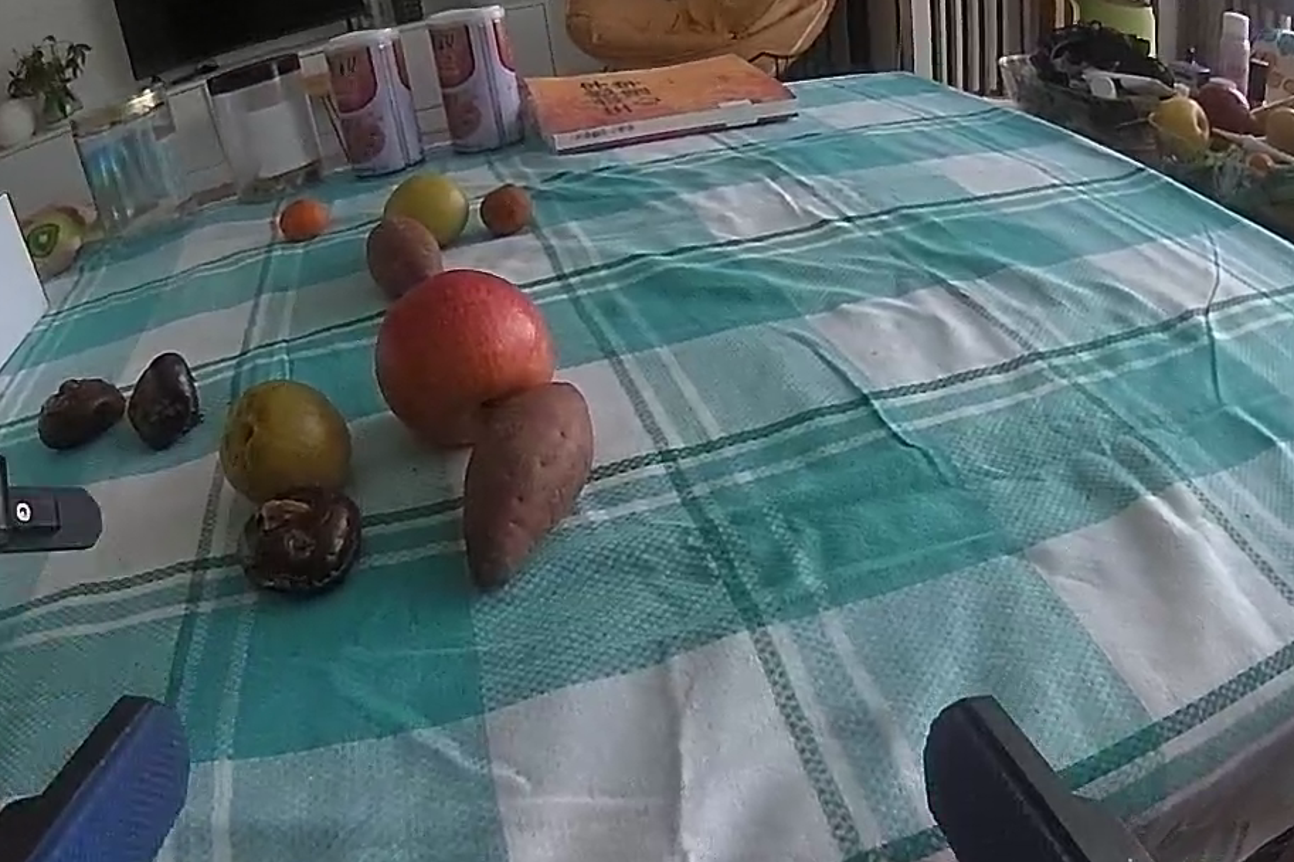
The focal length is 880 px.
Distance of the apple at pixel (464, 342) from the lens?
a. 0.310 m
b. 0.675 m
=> a
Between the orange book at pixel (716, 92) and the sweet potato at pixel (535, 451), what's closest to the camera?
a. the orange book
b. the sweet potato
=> b
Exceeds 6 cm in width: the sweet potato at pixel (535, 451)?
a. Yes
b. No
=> b
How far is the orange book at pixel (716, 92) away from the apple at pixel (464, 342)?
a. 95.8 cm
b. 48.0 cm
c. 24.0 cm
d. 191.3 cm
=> b
